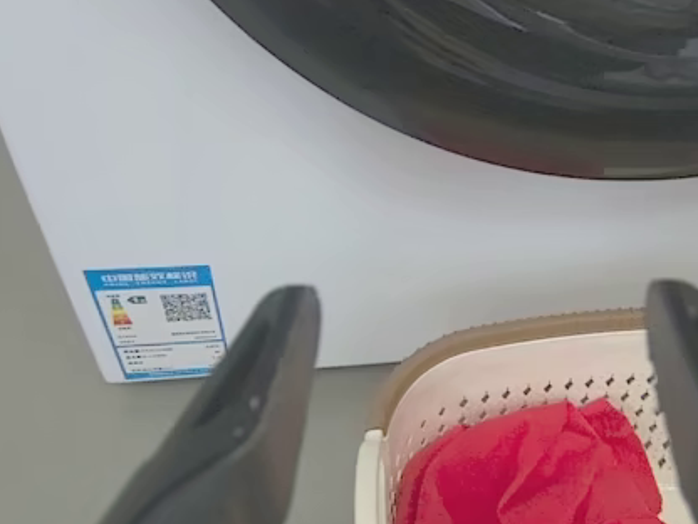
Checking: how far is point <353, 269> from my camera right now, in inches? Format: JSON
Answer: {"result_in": 19.7}
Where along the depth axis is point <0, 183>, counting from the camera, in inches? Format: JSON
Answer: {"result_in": 28.1}
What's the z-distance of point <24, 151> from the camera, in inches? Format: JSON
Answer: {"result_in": 17.0}
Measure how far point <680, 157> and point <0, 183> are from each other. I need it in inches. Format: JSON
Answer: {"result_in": 21.6}
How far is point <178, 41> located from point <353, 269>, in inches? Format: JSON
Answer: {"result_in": 6.9}
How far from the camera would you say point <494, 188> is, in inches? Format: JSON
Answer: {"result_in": 17.8}
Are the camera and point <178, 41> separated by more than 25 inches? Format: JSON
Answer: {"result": false}
